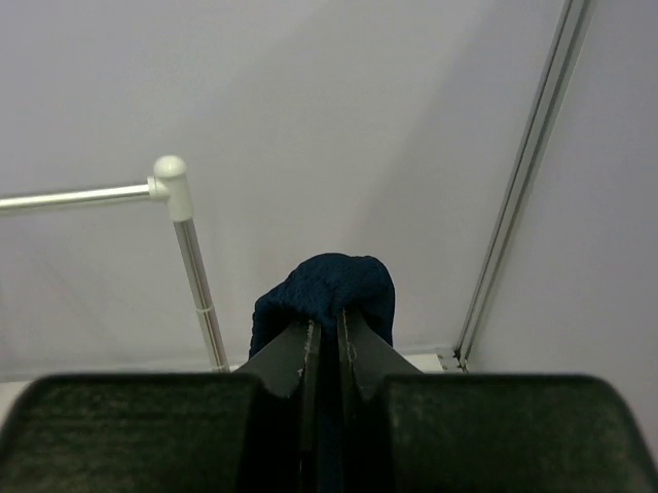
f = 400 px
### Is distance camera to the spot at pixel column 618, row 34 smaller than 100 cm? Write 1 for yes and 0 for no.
1

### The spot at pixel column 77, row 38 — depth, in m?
about 0.515 m

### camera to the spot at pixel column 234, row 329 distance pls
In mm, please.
about 830 mm

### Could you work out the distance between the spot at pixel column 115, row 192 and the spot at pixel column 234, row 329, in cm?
about 50.7 cm

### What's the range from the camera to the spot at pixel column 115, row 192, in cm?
about 37.1 cm

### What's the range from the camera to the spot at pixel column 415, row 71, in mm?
about 591 mm

